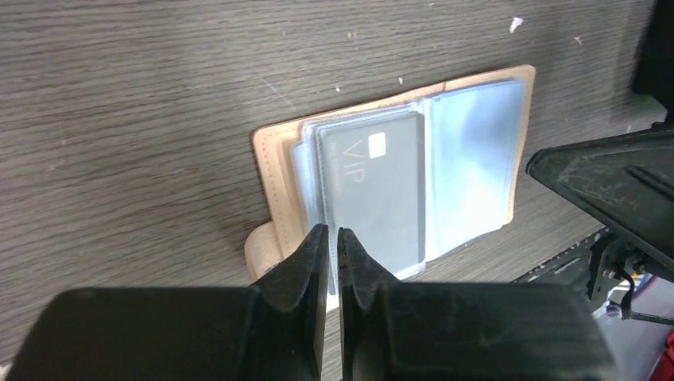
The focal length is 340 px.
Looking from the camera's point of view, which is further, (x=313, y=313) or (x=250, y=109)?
(x=250, y=109)

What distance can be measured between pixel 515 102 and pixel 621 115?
152 mm

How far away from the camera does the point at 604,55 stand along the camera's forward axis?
0.780ft

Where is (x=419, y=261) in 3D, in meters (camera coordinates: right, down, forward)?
(0.048, 0.040, 0.201)

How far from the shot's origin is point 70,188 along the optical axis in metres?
0.12

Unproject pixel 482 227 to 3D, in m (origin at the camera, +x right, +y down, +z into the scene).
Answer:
(0.095, 0.023, 0.224)

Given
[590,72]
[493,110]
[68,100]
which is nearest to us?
[68,100]

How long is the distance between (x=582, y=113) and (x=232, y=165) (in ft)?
0.83

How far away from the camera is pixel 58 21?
0.10 m

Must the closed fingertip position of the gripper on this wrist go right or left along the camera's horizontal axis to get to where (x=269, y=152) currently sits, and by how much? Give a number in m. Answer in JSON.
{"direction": "left", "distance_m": 0.026}

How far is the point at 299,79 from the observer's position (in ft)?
0.46

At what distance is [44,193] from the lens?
111 millimetres

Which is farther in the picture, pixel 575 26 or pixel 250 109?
pixel 575 26

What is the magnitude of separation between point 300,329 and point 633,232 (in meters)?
0.16

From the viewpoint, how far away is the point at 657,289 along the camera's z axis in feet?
1.48

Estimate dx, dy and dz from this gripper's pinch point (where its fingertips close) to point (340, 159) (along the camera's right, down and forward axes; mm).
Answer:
(4, -33, 5)

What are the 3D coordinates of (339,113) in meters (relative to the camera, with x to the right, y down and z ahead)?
(0.001, -0.035, 0.151)

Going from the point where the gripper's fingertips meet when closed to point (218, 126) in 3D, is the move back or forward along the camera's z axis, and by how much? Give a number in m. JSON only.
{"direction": "back", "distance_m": 0.018}

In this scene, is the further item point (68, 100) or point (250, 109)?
point (250, 109)

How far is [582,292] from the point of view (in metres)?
0.34

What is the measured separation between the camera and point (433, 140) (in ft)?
0.58

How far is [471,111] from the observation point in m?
0.18

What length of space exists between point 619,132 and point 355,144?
264 millimetres

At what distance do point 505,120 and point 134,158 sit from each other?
0.19 m

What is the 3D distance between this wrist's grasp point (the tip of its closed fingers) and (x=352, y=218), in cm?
2.1

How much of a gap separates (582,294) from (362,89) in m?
0.34

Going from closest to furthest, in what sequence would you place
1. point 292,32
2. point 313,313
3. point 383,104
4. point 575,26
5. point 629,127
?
point 313,313 → point 292,32 → point 383,104 → point 575,26 → point 629,127
